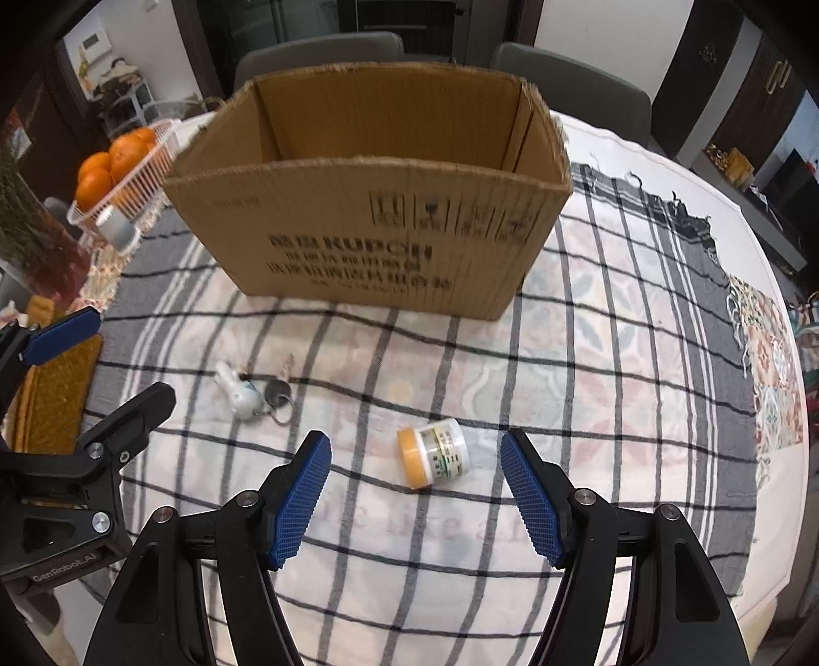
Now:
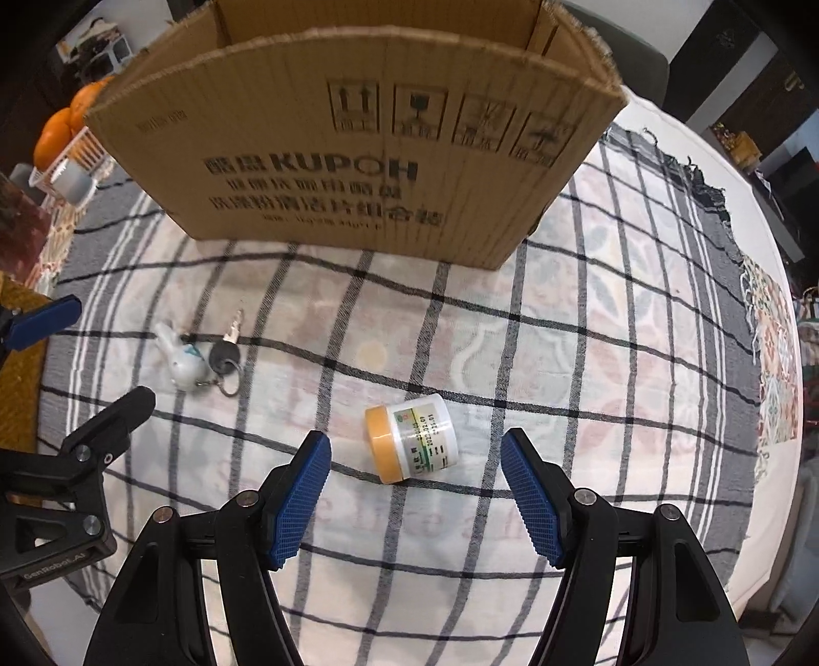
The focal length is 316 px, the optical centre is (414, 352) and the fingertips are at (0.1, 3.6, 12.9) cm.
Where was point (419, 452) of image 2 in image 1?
[439, 460]
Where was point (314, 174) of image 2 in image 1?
[356, 252]
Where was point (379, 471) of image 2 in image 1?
[407, 481]
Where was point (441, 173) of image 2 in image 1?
[448, 253]
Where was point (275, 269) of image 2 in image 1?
[318, 323]
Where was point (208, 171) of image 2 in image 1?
[270, 244]
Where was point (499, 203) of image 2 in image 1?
[491, 271]
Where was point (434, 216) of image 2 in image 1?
[445, 283]
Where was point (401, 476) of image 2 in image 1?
[425, 482]
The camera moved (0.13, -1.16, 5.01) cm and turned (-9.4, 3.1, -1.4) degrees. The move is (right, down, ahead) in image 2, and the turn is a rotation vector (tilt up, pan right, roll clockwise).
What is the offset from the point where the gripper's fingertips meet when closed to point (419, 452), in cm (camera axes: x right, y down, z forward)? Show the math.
Match in image 1: (439, 460)
Lens distortion: small
Without the rotation = (439, 460) rotated by (9.4, -3.1, 1.4) degrees = (419, 405)
Disparity in y = 405 − 452 = -47 px
Pixels from centre = 405 − 352 = 53 px
Depth = (focal length × move down − pixels from centre × move ahead) ÷ disparity = (316 × (-1.16) − 53 × 5.01) ÷ (-47) = (-366.56 − 265.53) ÷ (-47) = -632.09 ÷ (-47) = 13.4 cm
Right of the camera = (x − centre x) × depth ÷ focal length = (419 − 414) × 13.4 ÷ 316 = 0.2 cm
Down from the camera = (y − centre y) × depth ÷ focal length = (452 − 352) × 13.4 ÷ 316 = 4.2 cm
From the fingertips = (right, down, depth) − fingertips = (0.2, 4.2, 13.4) − (0.1, 3.6, 12.9) = (0.1, 0.6, 0.5) cm
Is that point where the fingertips would close? yes
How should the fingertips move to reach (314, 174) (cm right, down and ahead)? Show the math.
Match in image 1: (356, 252)
Lens distortion: too large to triangulate
Depth ≈ 11.9 cm
Right of the camera ≈ -4.5 cm
Down from the camera ≈ -7.9 cm
From the fingertips = (right, down, depth) − fingertips = (-4.5, -7.9, 11.9) − (0.1, 3.6, 12.9) = (-4.6, -11.5, -1.0) cm
Is that point where the fingertips would close? no
